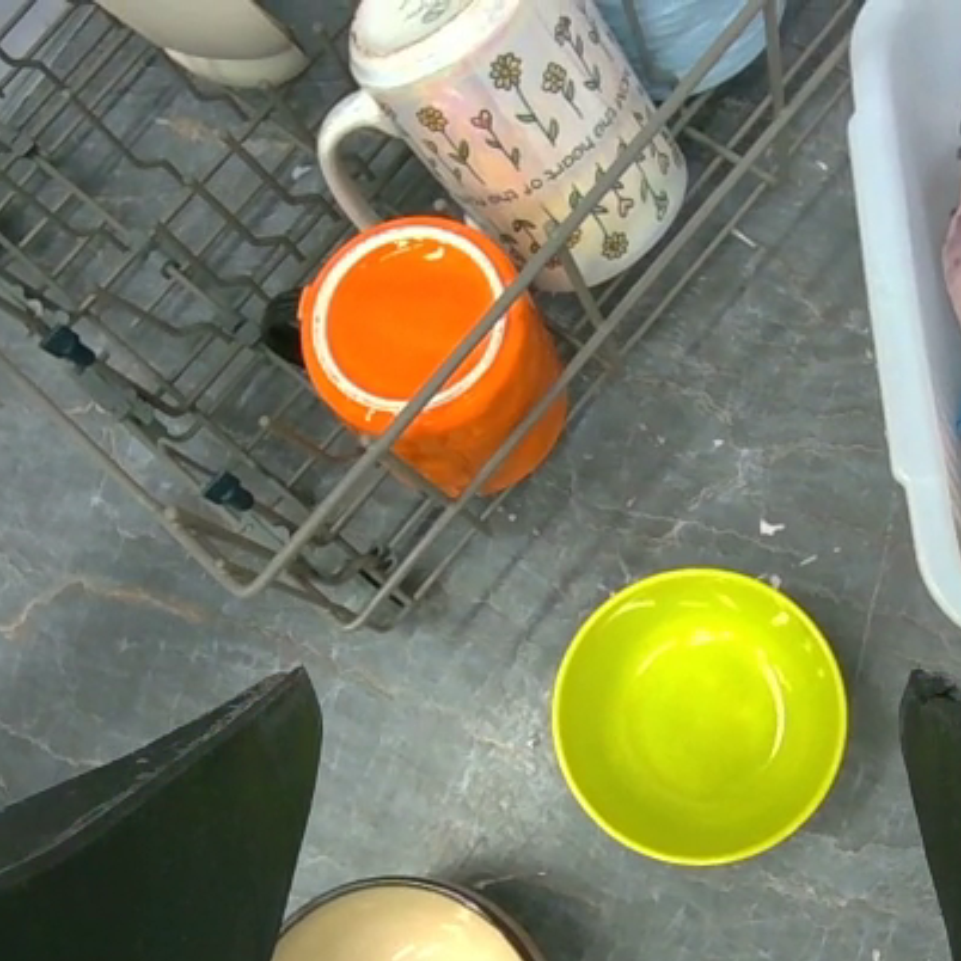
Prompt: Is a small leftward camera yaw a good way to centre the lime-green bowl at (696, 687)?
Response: no

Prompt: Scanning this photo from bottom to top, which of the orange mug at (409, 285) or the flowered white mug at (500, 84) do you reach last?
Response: the flowered white mug

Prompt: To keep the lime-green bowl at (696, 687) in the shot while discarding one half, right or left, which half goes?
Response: left

